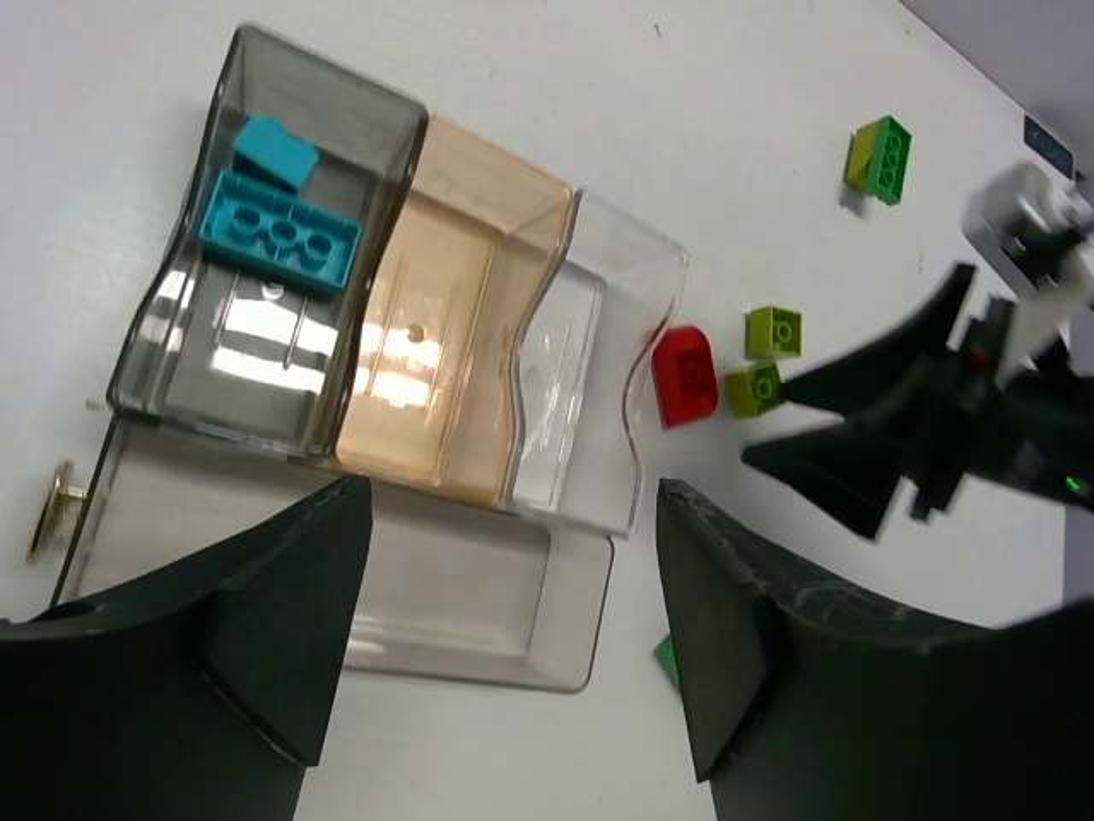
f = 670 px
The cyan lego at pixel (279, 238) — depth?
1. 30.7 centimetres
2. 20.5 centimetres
1
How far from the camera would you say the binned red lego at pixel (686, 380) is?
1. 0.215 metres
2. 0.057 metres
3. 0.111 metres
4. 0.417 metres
4
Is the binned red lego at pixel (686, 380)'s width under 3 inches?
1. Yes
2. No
1
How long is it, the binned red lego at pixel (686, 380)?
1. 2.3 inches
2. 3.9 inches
1
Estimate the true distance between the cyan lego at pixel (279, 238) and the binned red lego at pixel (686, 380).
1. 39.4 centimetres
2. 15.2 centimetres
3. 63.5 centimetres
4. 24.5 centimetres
4
